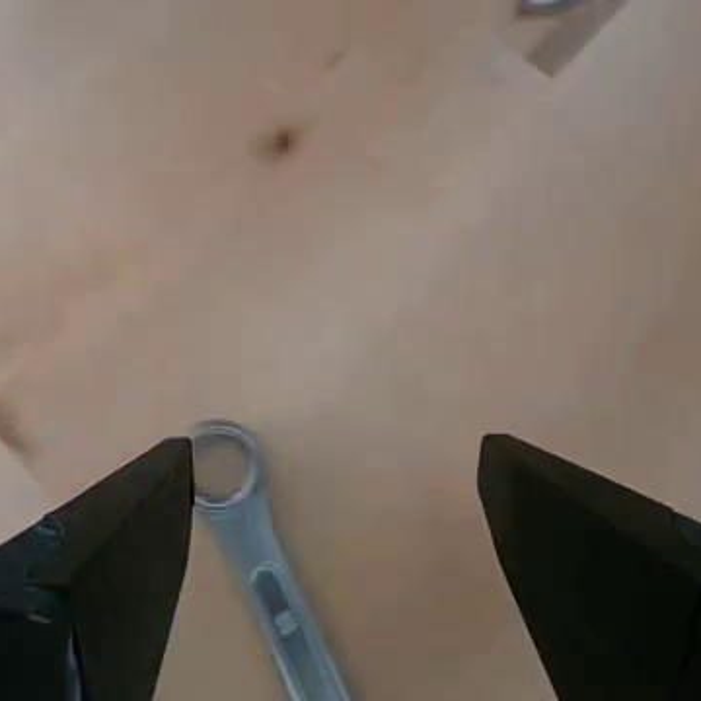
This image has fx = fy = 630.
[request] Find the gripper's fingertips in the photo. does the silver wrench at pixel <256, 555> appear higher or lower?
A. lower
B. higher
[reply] A
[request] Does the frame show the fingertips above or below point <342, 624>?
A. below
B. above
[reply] B
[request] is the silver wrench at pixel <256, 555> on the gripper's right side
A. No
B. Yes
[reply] A
